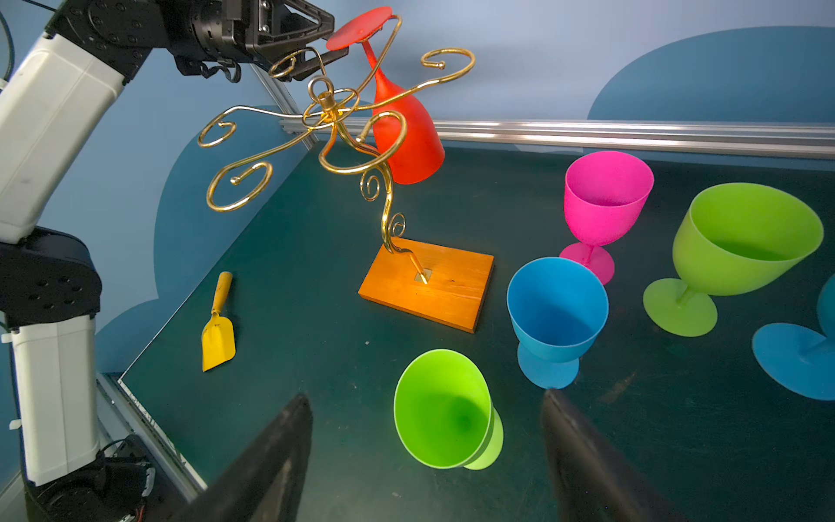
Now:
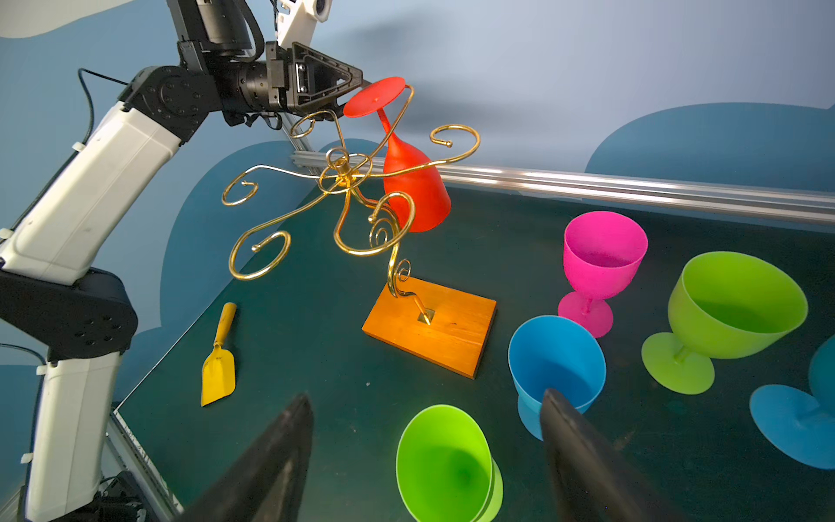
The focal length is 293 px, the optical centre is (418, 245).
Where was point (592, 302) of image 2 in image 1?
[593, 251]
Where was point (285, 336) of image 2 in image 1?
[283, 301]
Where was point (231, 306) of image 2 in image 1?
[227, 274]
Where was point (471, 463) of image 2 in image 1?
[472, 410]
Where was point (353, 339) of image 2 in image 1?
[350, 303]
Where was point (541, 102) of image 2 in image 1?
[541, 42]
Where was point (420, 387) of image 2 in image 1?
[419, 343]
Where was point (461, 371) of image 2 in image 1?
[460, 326]
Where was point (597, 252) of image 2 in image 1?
[599, 192]
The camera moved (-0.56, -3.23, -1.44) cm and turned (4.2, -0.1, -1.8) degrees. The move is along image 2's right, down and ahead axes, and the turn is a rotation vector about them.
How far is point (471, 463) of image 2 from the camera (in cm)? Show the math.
Match in image 1: (472, 410)
Lens distortion: small, but non-square pixels can throw off triangulation
Depth by eye ≈ 32.6 cm
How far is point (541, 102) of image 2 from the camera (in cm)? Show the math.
Match in image 1: (541, 42)
Lens distortion: small, but non-square pixels can throw off triangulation
Depth by eye ≈ 50.6 cm
